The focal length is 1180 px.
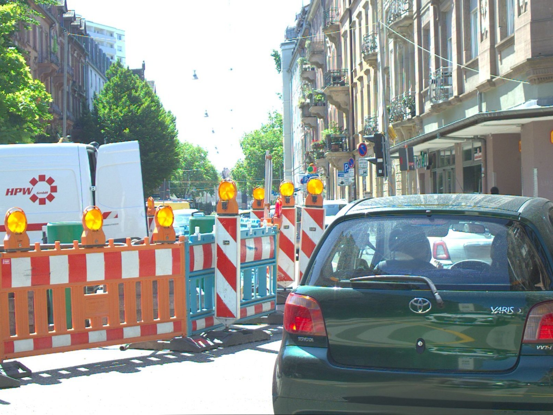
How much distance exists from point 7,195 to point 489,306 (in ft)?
53.2

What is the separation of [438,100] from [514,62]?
11.0m

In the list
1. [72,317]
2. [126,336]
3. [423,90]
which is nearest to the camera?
[126,336]

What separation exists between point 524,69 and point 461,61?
32.3 ft

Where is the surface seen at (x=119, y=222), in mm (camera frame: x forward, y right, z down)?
(20603, -2730, 268)

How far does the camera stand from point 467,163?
1308 inches

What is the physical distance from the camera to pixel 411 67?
149ft

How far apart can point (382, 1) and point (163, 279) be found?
4292cm

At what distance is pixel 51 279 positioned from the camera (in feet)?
34.5

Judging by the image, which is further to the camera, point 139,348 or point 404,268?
point 139,348

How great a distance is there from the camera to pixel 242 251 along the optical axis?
12.1 meters

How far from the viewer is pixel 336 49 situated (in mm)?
79416

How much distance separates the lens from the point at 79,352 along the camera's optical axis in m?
11.2

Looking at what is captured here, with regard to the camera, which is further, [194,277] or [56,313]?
[56,313]

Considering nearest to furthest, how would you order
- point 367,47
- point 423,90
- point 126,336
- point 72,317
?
point 126,336, point 72,317, point 423,90, point 367,47

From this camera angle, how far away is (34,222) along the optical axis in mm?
20560

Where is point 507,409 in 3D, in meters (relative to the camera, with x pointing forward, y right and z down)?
(5.48, 1.06, 0.92)

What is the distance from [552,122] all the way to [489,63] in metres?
6.47

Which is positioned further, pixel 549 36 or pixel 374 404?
pixel 549 36

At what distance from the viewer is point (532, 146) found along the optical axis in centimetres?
2567

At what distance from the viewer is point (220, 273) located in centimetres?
1214

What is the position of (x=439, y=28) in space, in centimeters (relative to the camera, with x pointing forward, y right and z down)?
(3950, 543, -591)

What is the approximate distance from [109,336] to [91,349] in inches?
27.0
